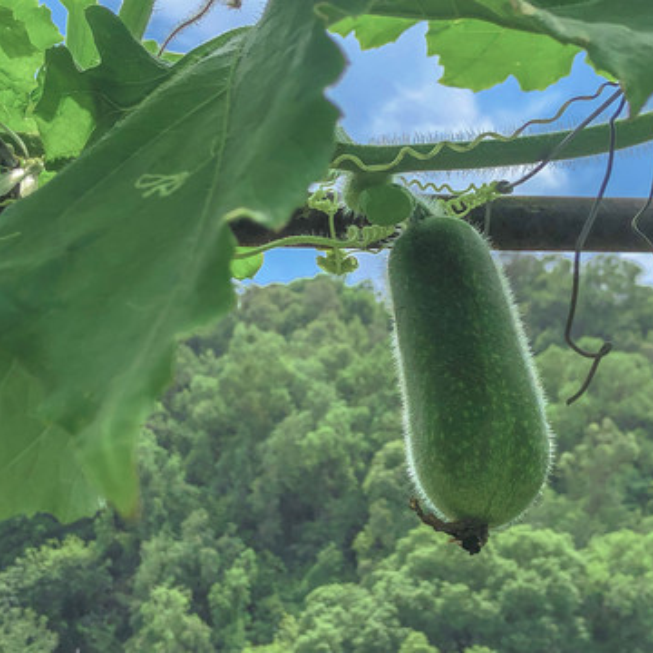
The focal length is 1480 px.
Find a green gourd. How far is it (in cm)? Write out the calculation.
Pixel: (465, 381)
Edges: (436, 218), (487, 537)
Apparent span = √((487 - 436)² + (537 - 218)²) = 323 px
Actual span ≈ 15.0 cm
Depth = focal length × actual span / apparent span = 1480 × 15.0 / 323 = 68.7 cm
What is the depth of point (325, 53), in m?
0.470
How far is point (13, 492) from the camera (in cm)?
59.6
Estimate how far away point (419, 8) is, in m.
0.581
